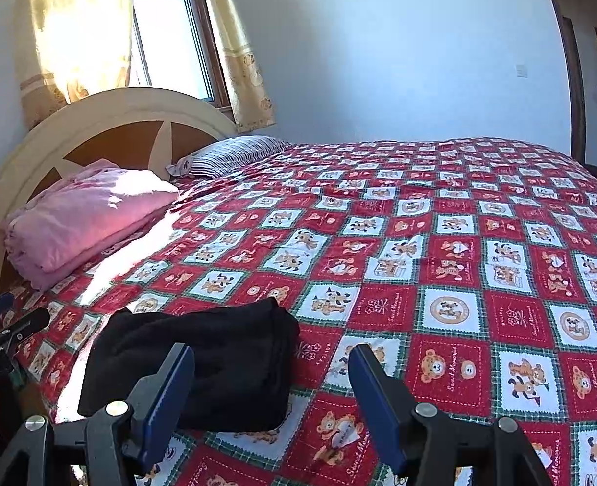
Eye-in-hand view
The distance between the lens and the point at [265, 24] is 203.8 centimetres.
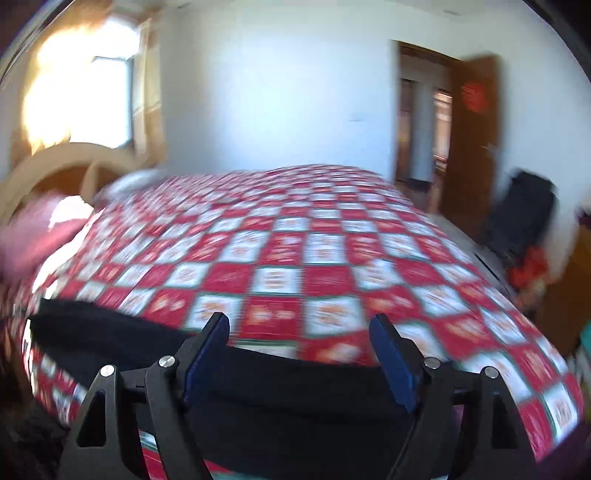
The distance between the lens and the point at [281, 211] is 71.9 centimetres.
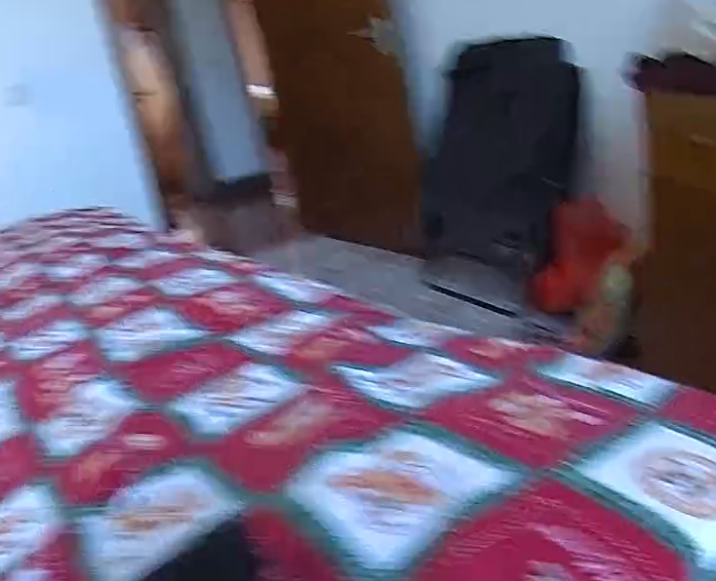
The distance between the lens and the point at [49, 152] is 223.3 centimetres.
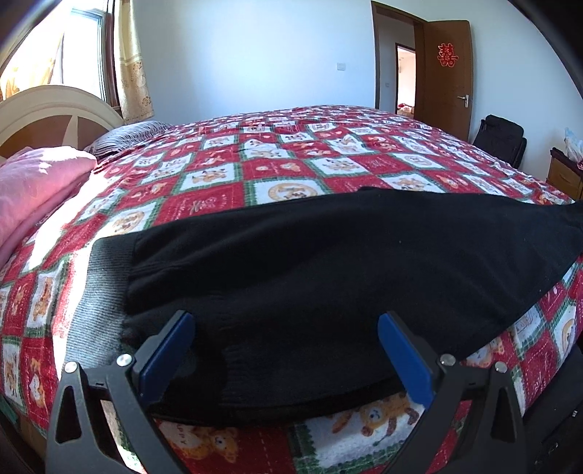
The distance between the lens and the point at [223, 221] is 15.1 centimetres.
